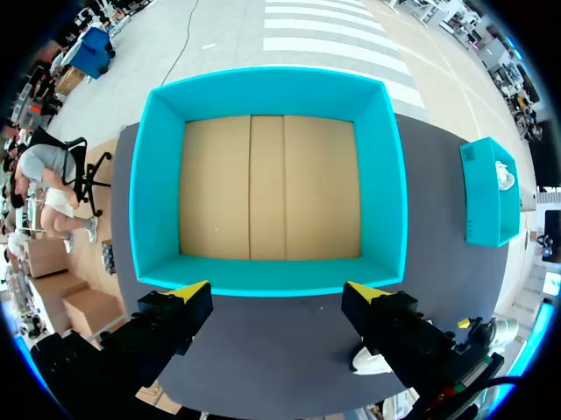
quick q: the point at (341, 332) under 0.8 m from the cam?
yes

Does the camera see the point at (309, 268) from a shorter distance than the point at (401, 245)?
no

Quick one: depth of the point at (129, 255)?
approximately 0.335 m

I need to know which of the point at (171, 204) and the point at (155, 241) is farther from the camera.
the point at (171, 204)

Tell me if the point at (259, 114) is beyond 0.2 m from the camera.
yes

